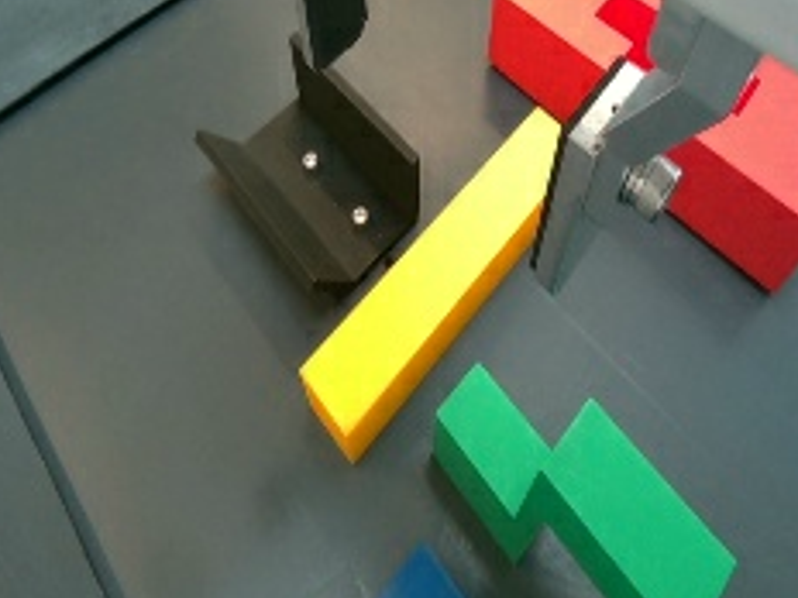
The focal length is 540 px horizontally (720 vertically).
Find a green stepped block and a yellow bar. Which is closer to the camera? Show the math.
Green stepped block: pixel (658, 568), depth ≈ 17.7 cm
Yellow bar: pixel (369, 369), depth ≈ 27.5 cm
Compare the depths: 17.7 < 27.5
Closer: green stepped block
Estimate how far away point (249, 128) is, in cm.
39.5
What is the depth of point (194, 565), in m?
0.270
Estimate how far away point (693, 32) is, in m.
0.091
